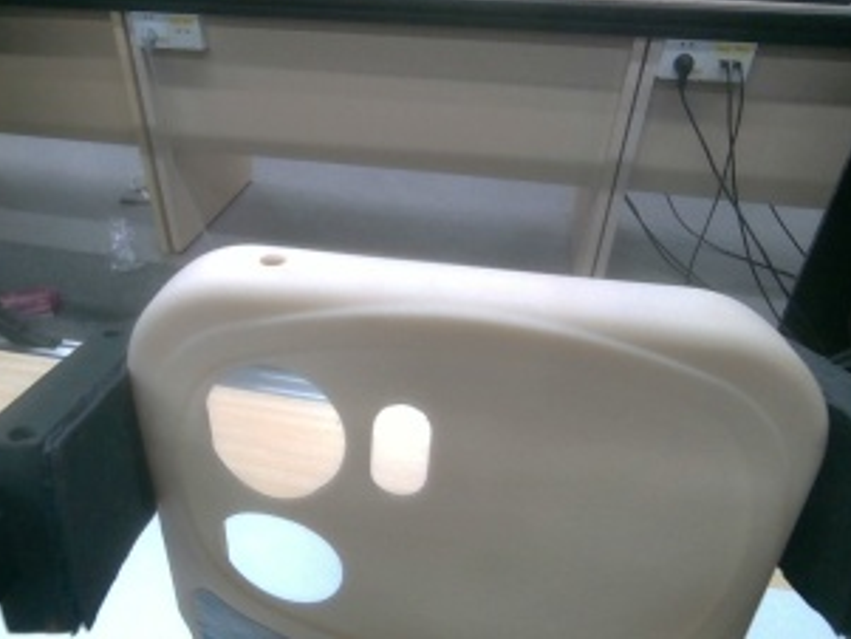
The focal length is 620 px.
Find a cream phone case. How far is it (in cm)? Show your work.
Pixel: (482, 456)
Endpoints: (145, 442), (824, 442)
Span in the image = 824 - 145 = 679 px
Physical span ≈ 8.1 cm
Distance = focal length · physical span / span in the image = 620 · 8.1 / 679 = 7.4 cm
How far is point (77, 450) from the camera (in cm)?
6.7
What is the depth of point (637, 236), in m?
1.891
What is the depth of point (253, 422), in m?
0.408
